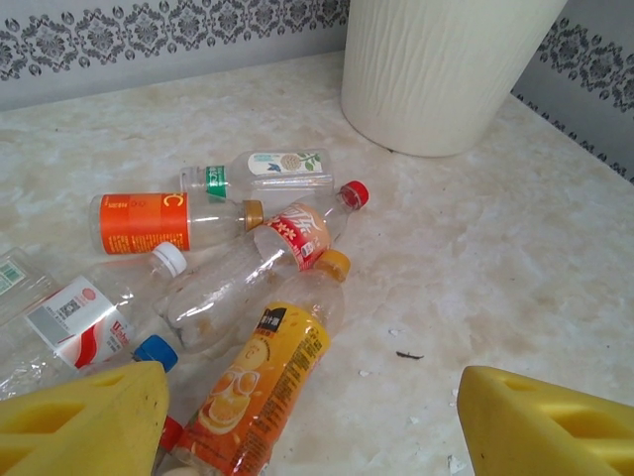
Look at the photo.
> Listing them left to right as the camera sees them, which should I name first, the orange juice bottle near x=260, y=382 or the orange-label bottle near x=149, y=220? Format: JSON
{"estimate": "the orange-label bottle"}
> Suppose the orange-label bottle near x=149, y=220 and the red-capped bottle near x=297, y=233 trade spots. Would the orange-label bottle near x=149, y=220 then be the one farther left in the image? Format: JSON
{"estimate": "no"}
